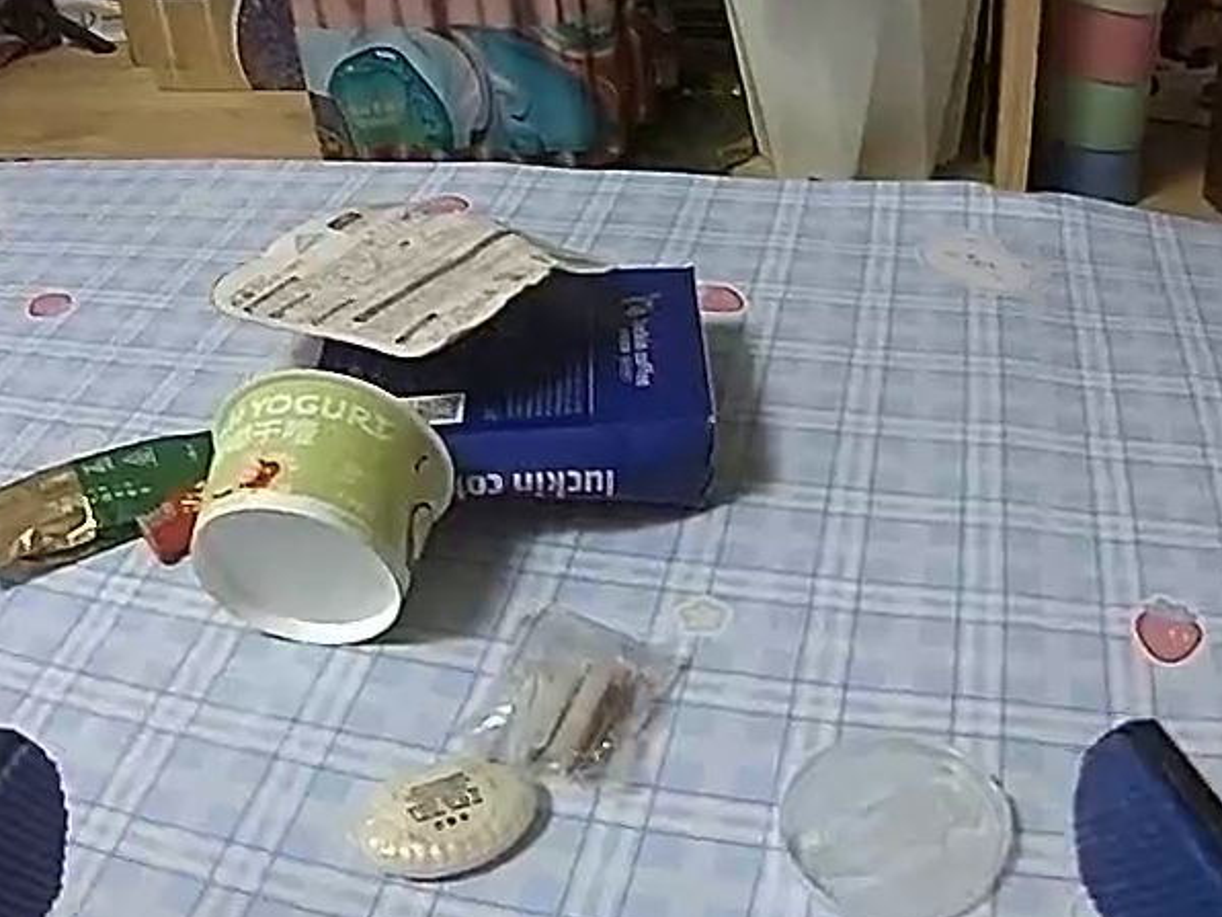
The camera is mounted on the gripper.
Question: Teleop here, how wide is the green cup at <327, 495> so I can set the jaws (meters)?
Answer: 0.07 meters

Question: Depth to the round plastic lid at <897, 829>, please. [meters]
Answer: 0.34 meters

